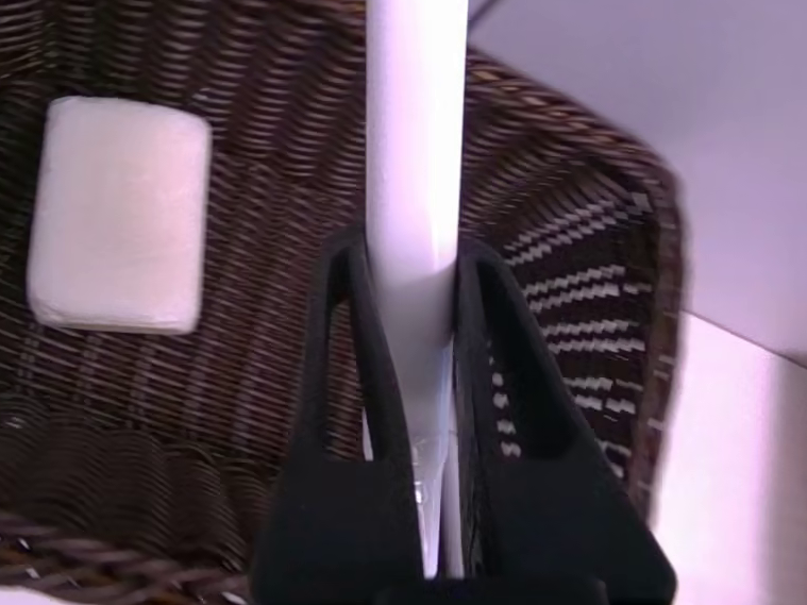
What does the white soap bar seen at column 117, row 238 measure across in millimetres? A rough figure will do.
65
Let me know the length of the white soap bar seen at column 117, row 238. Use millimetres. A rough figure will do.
92
